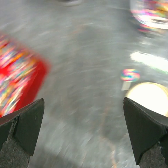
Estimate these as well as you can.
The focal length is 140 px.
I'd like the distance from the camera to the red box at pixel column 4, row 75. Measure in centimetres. 32.3 cm
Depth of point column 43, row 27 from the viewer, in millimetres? 307 mm
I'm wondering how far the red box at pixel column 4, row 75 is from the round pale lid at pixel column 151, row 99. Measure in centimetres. 32.9 cm
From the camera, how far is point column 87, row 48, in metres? 0.289 m
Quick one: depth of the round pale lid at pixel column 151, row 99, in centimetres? 26.3 cm
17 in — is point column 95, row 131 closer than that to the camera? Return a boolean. True
